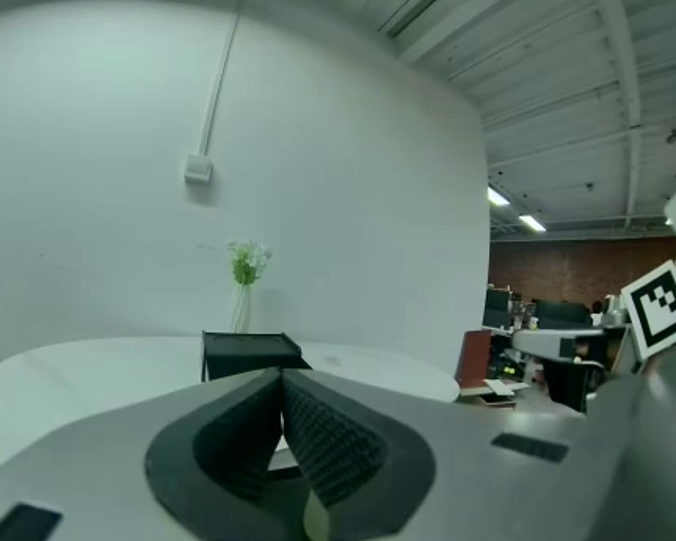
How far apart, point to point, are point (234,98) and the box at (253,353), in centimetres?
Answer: My estimate is 93.7 cm.
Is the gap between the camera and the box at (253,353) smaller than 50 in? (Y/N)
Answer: Y
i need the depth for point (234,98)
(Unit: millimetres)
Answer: Around 735 mm.
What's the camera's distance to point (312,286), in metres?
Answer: 0.945 m from the camera.
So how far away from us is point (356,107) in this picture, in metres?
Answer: Its depth is about 1.041 m.
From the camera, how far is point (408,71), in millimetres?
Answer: Depth: 1265 mm.
